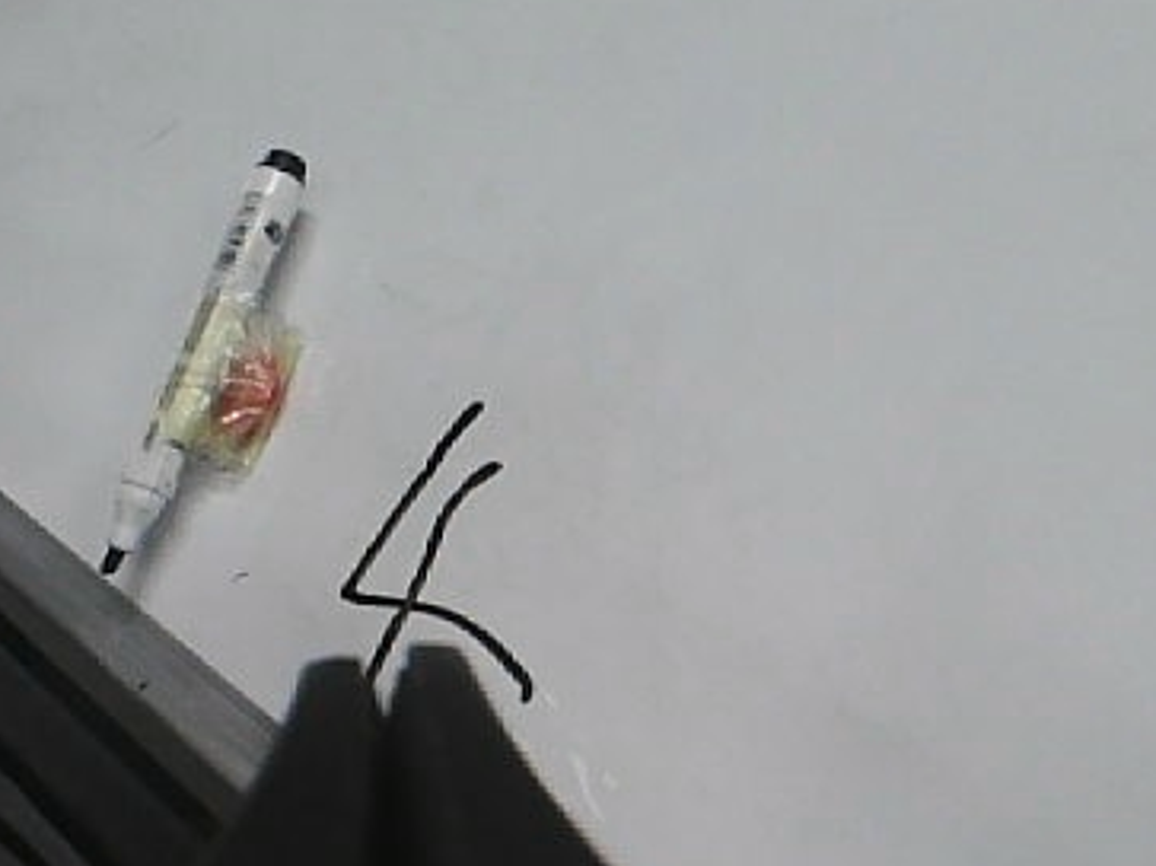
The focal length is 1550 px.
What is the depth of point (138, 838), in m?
0.53
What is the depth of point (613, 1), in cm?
43.2
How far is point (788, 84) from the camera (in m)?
0.39
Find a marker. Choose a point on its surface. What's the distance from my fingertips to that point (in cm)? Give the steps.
Where the fingertips would meet: pixel (397, 775), depth ≈ 11.7 cm
Marker: pixel (253, 243), depth ≈ 44.4 cm
Forward = object depth − fingertip depth = 44.4 − 11.7 = 32.7 cm
Right of the fingertips ≈ -3.9 cm
Down from the fingertips ≈ -6.3 cm
Total distance = √(forward² + right² + down²) = √(32.7² + (-3.9)² + (-6.3)²) = 33.5 cm
